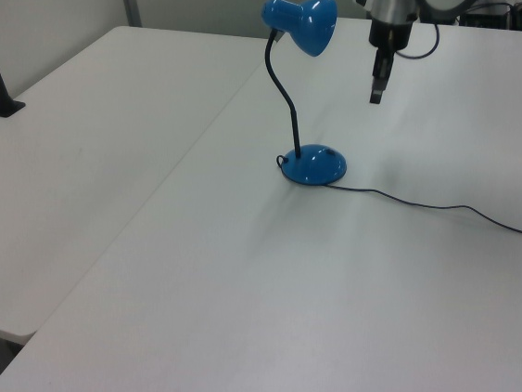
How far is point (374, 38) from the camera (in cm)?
104.7
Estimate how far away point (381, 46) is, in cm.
104.3
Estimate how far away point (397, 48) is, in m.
1.042
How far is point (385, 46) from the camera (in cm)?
104.0
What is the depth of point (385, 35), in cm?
102.9
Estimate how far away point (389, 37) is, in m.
1.028
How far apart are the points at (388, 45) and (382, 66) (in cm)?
4.1
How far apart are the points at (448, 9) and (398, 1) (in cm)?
12.7
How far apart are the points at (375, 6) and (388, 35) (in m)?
0.056
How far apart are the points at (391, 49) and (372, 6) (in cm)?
8.7
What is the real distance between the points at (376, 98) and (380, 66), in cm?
7.8
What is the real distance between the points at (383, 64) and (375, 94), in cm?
8.3
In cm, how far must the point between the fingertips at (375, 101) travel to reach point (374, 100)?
1.8
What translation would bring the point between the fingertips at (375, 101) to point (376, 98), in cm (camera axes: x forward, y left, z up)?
-2.2, 0.0, 0.5
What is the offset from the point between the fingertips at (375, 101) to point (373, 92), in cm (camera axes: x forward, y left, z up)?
-1.9, 0.7, 1.6
